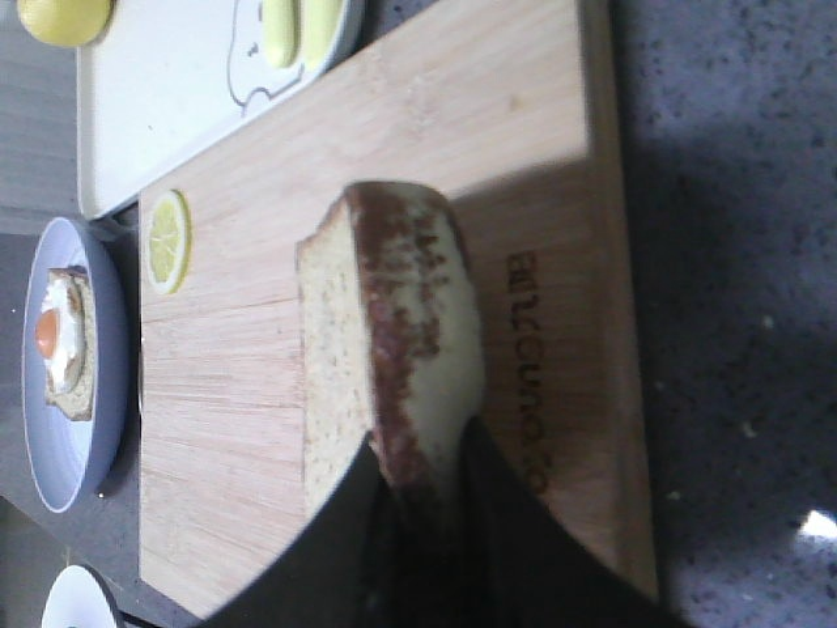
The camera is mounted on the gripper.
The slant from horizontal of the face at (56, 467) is 42 deg.
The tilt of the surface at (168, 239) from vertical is 88 deg.
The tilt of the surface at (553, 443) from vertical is 88 deg.
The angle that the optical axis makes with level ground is 42 deg.
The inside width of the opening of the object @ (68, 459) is 22.0 centimeters.
